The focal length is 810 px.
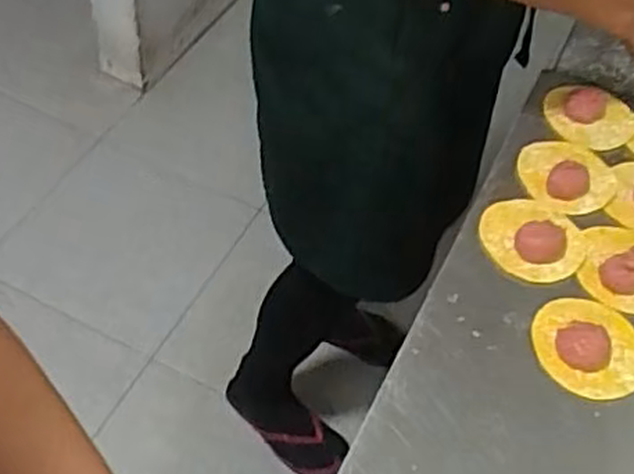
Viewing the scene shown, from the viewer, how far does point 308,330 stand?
1428mm

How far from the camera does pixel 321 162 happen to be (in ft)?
2.966

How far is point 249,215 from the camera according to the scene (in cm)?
168.2

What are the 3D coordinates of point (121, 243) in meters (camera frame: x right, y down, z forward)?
(-0.408, 0.013, 1.701)

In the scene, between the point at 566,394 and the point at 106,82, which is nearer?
the point at 566,394

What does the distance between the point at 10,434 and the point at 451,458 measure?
11.75 inches

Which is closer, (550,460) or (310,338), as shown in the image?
(550,460)

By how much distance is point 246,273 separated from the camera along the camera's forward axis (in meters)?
1.580

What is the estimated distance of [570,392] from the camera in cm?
57.5

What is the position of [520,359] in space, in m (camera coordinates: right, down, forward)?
(0.148, 0.089, 0.588)

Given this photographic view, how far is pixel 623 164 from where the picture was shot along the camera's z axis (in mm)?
699

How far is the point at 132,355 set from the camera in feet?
4.742

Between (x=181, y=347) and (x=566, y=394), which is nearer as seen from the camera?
(x=566, y=394)

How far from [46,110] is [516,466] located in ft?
4.909

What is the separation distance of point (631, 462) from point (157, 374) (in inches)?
39.75

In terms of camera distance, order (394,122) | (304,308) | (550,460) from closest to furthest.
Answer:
1. (550,460)
2. (394,122)
3. (304,308)

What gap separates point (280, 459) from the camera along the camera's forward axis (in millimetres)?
1293

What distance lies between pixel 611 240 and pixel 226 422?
0.850 meters

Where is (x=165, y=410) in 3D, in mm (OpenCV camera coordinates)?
(-253, 291, 1367)

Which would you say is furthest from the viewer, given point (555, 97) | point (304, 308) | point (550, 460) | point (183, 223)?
point (183, 223)

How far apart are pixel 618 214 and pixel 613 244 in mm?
29

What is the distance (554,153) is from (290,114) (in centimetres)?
29.1

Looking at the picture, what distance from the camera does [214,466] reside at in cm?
127.8
